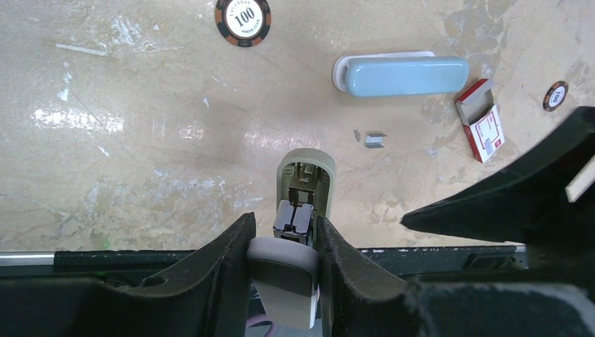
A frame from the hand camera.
distance camera to the spot at pixel (541, 26) (m) = 0.33
the spot at pixel (555, 154) z distance from camera (m) = 0.15
the spot at pixel (549, 26) range from camera (m) = 0.33
Euclidean the spot at pixel (213, 202)–the spot at pixel (83, 135) (m) = 0.11
3D distance between the spot at pixel (541, 26) and the spot at pixel (436, 24) (m) = 0.15
real distance the spot at pixel (555, 154) to the spot at pixel (190, 217) (m) = 0.26
the spot at pixel (213, 202) depth from viewpoint (m) = 0.27
